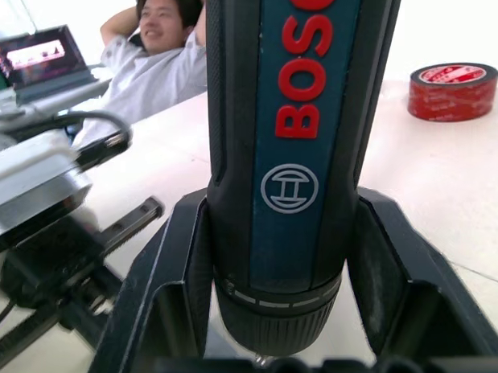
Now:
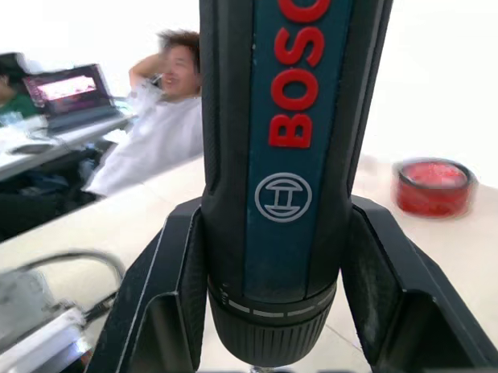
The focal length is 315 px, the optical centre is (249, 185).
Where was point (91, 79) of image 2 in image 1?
[59, 43]
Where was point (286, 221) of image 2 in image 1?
moved
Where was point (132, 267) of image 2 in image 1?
on the gripper
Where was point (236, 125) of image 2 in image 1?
on the gripper
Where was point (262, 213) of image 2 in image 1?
moved
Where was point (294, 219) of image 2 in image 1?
moved
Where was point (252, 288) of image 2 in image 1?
on the gripper
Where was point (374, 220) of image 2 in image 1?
on the gripper
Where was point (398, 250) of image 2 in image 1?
on the gripper
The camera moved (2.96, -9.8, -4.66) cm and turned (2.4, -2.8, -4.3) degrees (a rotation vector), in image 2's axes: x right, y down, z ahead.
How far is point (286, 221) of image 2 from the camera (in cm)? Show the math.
In image 1: it moved, so can't triangulate
Estimated depth ≈ 6.8 cm
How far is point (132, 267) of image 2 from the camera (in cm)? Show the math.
In image 1: it moves with the camera, so can't triangulate
Estimated depth ≈ 6.4 cm
